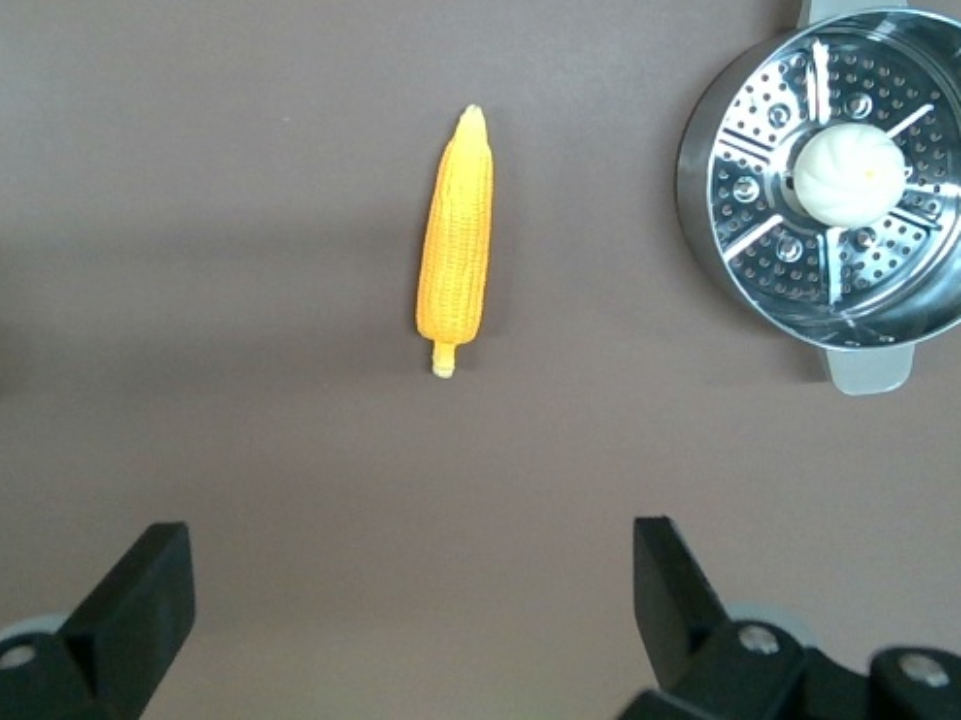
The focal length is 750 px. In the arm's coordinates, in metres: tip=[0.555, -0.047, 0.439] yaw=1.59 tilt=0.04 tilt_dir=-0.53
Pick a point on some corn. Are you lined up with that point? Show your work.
Corn: pixel (449, 288)
Where the gripper would land: (457, 254)
Offset right in the image ≈ -0.006 m
Offset up in the image ≈ -0.026 m
Image right, in the arm's axes = (cos(yaw), sin(yaw)) = (cos(1.59), sin(1.59)) = (-0.019, 1.000)
Image up, in the arm's axes = (-sin(yaw), cos(yaw)) = (-1.000, -0.019)
Move = offset right × image right + offset up × image up = -0.006 × (-0.019, 1.000) + (-0.026) × (-1.000, -0.019) = (0.026, -0.006) m
New position = tip + move = (0.555, -0.047) + (0.026, -0.006) = (0.581, -0.053) m
Distance to move = √(0.026² + (-0.006)²) = 0.027 m
Lined up (within 0.02 m)? 0.027 ≥ 0.02, so no
